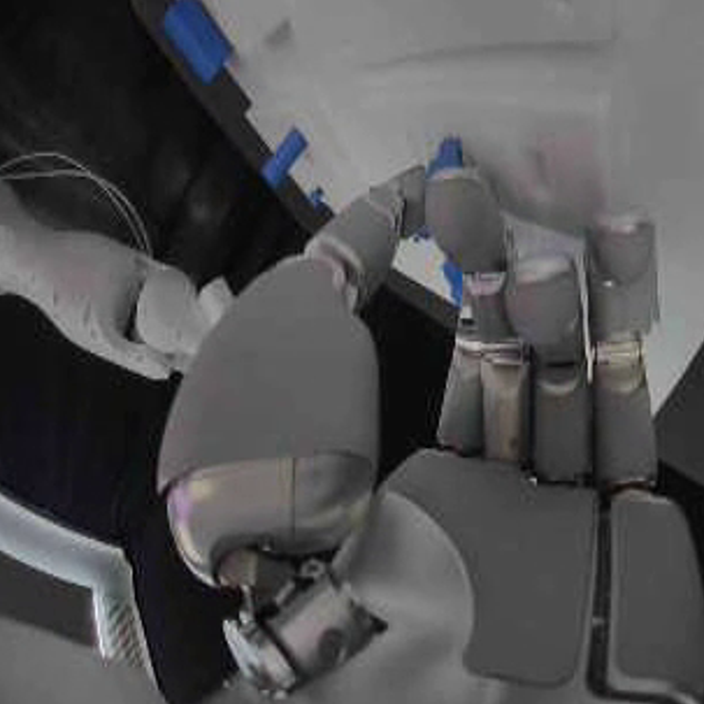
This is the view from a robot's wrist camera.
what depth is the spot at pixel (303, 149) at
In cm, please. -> ~21cm.
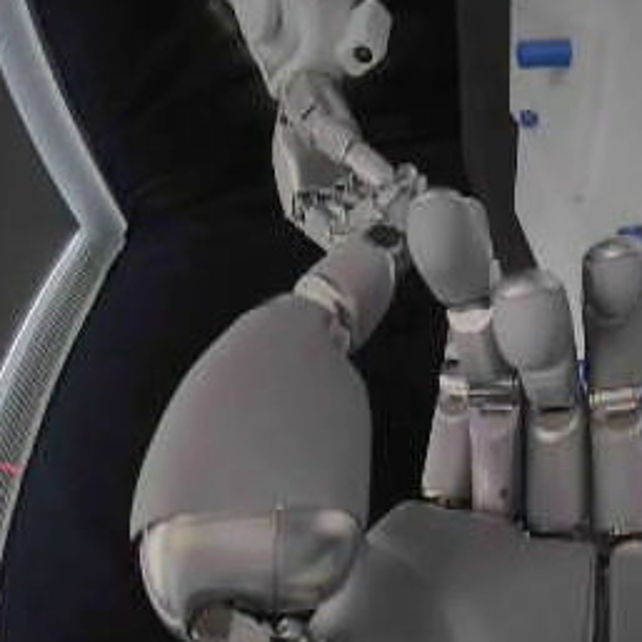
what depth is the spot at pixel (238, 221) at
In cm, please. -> ~131cm.
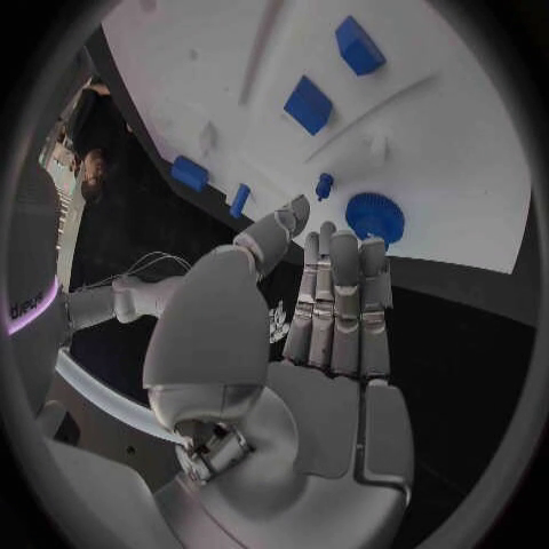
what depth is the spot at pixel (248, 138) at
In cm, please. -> ~13cm.
